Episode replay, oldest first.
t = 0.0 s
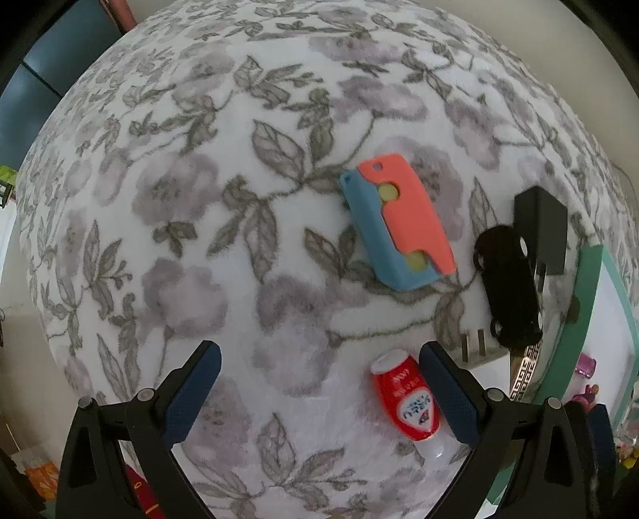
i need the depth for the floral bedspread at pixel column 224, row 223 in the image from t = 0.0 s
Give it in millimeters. 134
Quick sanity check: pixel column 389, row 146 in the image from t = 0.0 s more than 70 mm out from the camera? Yes
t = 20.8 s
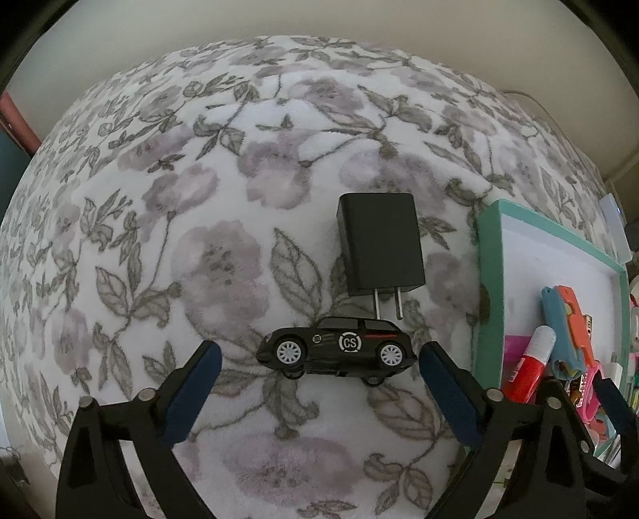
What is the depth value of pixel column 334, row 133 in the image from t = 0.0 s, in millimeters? 140
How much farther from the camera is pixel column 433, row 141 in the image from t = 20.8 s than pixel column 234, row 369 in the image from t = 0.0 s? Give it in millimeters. 48
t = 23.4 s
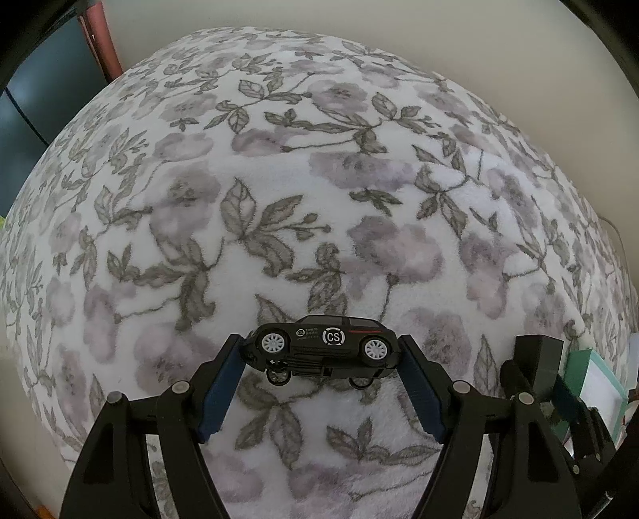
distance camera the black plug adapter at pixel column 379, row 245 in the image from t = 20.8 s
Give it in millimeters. 119
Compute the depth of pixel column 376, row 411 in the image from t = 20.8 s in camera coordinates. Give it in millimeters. 121
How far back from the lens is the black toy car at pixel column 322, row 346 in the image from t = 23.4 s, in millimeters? 100
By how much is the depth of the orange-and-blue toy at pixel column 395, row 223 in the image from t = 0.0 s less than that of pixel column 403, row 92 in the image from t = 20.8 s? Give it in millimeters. 79
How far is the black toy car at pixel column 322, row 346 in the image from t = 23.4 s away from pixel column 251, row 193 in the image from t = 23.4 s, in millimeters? 117
